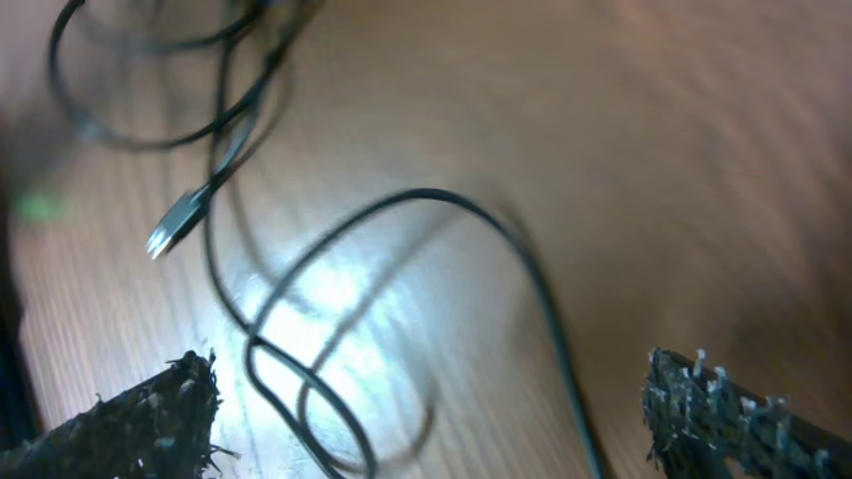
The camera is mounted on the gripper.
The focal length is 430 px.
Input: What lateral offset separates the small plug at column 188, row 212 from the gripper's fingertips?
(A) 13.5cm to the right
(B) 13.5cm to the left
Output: (B) 13.5cm to the left
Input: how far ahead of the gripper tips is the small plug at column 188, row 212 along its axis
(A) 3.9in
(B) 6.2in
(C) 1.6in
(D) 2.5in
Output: (B) 6.2in
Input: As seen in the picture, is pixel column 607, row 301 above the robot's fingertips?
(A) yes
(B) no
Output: (A) yes
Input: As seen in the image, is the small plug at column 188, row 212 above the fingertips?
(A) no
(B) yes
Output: (B) yes
